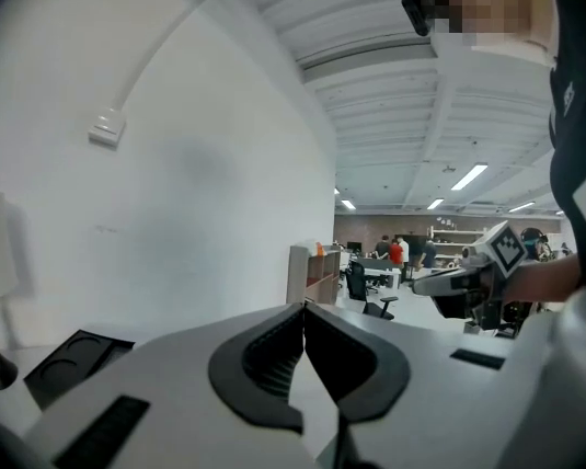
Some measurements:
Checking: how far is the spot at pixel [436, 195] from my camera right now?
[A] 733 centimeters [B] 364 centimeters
[B]
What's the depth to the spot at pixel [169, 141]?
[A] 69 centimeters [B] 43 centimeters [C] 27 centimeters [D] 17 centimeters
[B]
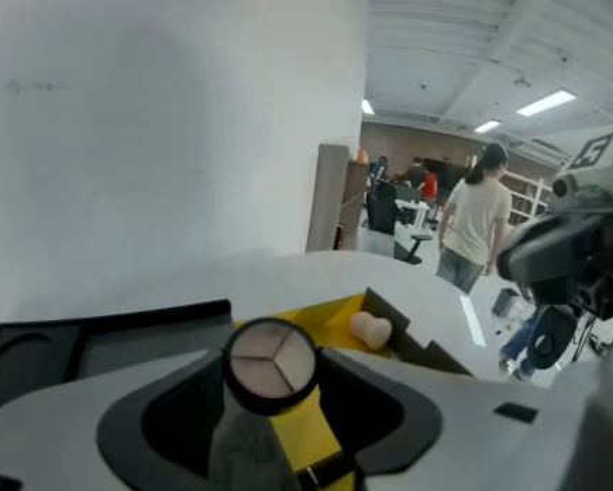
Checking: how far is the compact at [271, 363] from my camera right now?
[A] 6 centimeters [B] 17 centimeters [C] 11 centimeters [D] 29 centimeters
[C]
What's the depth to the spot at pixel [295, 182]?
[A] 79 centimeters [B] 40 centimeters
[A]
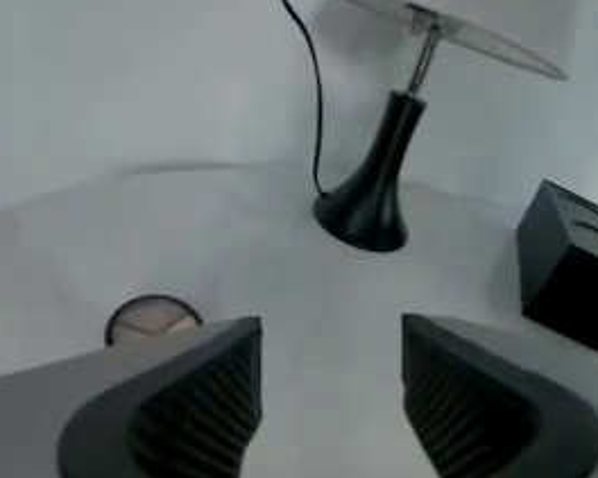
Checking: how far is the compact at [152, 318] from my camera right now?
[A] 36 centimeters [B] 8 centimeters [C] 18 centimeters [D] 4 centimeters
[C]
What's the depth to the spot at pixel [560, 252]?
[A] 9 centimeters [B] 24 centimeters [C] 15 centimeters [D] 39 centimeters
[B]
